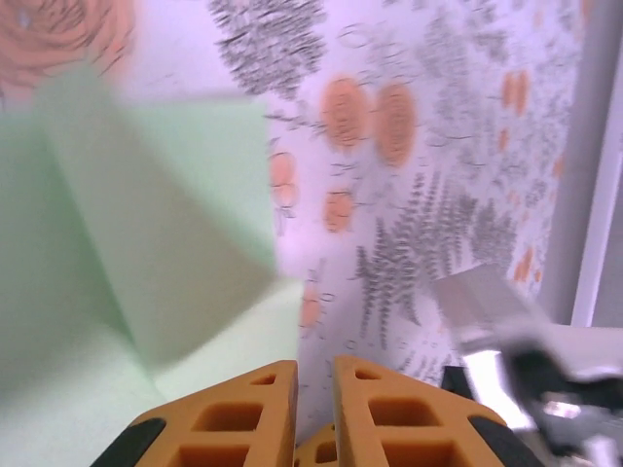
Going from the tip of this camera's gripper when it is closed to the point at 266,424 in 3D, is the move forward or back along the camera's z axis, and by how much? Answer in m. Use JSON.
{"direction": "back", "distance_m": 0.031}

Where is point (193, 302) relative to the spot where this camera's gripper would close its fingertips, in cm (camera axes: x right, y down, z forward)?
(-3.6, -1.5, 2.0)

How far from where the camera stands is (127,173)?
94 mm

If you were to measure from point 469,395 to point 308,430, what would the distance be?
0.239 ft

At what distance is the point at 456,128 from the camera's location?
0.24m

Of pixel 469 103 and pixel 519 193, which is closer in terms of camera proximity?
pixel 469 103

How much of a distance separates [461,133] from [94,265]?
229mm

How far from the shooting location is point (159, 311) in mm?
106

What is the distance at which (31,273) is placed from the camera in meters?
0.08

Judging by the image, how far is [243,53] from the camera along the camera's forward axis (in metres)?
0.11

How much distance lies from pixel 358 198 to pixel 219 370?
9.1cm

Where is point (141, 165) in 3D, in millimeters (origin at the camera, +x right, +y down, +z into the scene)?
(-42, -17, 97)

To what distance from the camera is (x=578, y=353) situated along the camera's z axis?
9.7 cm

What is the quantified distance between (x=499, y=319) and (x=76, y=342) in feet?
0.37

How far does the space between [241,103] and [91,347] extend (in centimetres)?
7.9

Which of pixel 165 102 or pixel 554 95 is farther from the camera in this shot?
pixel 554 95

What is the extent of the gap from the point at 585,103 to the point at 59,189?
0.68 meters

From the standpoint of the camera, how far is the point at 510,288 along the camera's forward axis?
0.398 feet

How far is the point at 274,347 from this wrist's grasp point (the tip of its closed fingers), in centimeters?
5.5

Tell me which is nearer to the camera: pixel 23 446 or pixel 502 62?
pixel 23 446

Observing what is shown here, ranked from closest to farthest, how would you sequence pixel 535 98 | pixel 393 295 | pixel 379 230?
pixel 379 230 → pixel 393 295 → pixel 535 98

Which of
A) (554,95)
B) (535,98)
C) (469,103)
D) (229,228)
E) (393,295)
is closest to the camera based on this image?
(229,228)

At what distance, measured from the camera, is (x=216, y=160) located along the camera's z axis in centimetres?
11.3

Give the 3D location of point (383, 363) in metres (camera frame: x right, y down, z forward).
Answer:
(0.043, 0.073, 0.216)

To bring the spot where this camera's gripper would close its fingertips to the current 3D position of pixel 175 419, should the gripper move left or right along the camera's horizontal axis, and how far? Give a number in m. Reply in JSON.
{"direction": "left", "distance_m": 0.024}

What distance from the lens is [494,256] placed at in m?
0.35

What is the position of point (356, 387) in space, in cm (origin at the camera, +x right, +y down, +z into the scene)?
(1.0, 3.0, 7.4)
